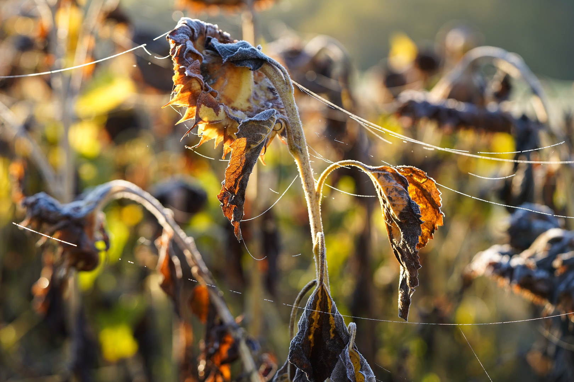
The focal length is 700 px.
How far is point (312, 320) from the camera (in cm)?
71.1
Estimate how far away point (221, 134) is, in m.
0.69
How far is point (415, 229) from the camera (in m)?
0.69
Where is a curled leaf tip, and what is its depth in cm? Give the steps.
Pixel: (407, 220)
Endpoints: (404, 166), (407, 317)
Span in the image = √((407 - 404)² + (317 - 166)²) = 151 px
True span ≈ 15.0 cm
Depth = focal length × true span / span in the image = 700 × 15.0 / 151 = 69.5 cm
